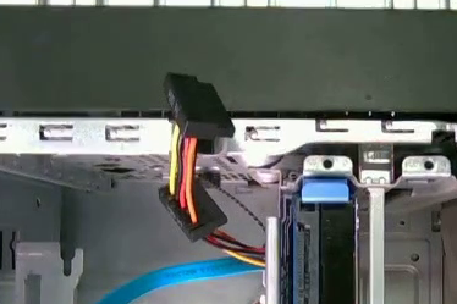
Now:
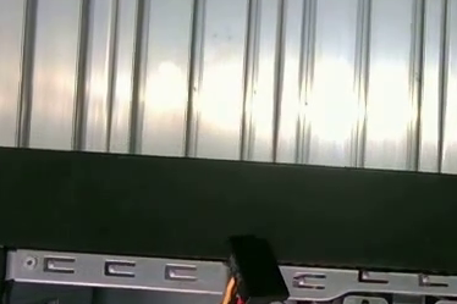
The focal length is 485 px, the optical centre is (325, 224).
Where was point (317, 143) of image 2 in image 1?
hidden
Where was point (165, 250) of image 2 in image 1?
[102, 105]
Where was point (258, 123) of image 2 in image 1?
hidden
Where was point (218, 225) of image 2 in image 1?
[159, 74]
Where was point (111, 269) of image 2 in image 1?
[47, 132]
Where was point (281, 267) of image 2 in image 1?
[231, 114]
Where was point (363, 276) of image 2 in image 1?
[321, 125]
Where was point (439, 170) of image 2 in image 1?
hidden
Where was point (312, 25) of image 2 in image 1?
out of view
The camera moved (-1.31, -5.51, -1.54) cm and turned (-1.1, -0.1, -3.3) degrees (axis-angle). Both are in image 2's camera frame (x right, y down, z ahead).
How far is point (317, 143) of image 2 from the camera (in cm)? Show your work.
In image 1: hidden, so can't triangulate
Estimated depth ≈ 35.2 cm
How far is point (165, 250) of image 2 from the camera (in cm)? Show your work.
In image 1: (102, 105)
Lens distortion: small
Without the rotation = (102, 105) rotated by (1.1, 0.1, 3.3) degrees = (109, 82)
Disparity in y = 82 - 250 = -168 px
Pixels from centre = 82 - 224 = -142 px
Depth = (focal length × move down - pixels from centre × move ahead) / disparity = (485 × (-5.51) - (-142) × (-1.54)) / (-168) = (-2672.35 - 218.68) / (-168) = -2891.03 / (-168) = 17.2 cm
